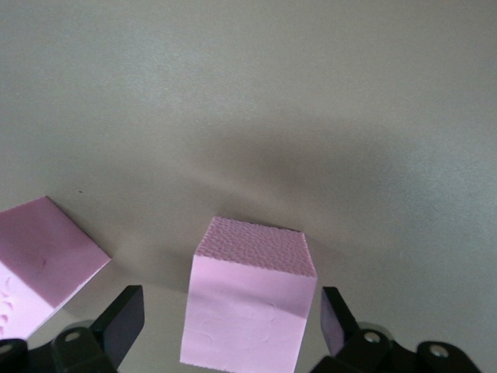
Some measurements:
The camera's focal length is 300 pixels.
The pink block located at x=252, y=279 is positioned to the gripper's right.
